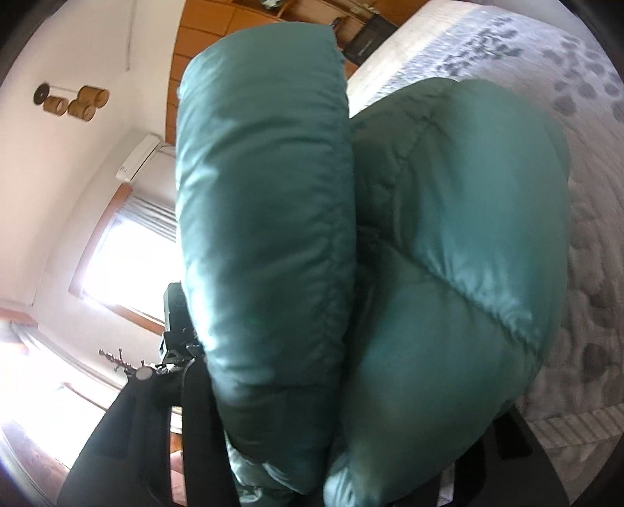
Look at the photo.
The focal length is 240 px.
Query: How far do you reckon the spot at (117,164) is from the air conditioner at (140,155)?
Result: Just about 1.6 ft.
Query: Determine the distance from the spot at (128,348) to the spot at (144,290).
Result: The distance is about 2.8 ft.
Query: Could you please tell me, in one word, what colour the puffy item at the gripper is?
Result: Teal
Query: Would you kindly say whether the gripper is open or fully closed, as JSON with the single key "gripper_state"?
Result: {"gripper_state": "open"}
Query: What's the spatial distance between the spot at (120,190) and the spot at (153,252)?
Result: 3.3 ft or so.
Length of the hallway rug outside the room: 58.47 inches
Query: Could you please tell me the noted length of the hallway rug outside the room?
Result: The hallway rug is noted as 58.47 inches long.
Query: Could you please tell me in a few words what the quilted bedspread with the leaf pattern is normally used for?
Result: Covering a bed
